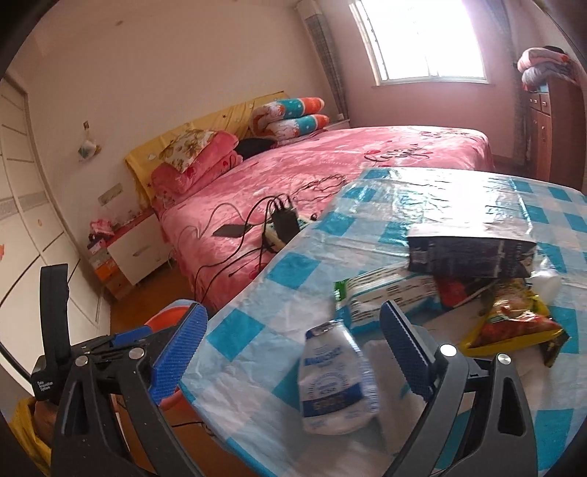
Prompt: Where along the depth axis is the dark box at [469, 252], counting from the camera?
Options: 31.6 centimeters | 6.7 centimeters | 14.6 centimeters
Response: 14.6 centimeters

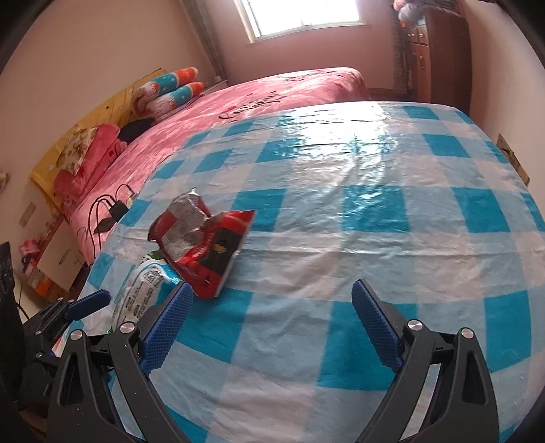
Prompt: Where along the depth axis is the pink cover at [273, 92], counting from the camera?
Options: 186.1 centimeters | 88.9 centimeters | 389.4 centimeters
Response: 88.9 centimeters

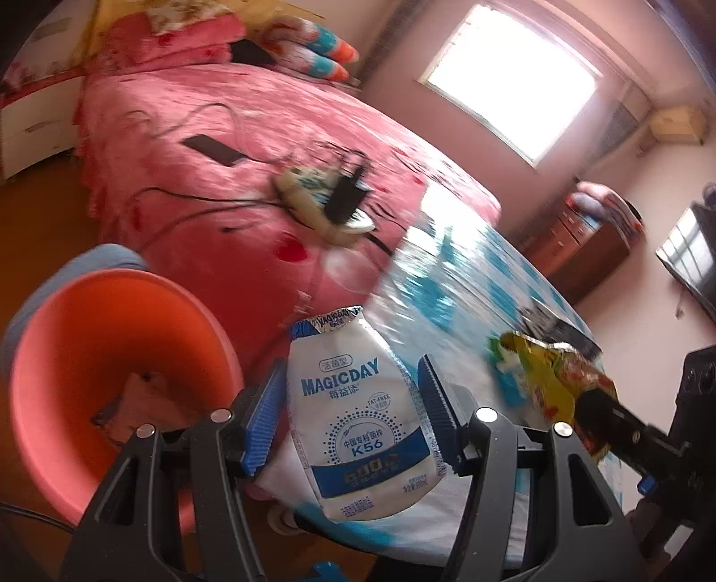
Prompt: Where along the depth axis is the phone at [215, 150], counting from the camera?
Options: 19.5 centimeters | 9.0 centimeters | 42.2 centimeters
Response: 42.2 centimeters

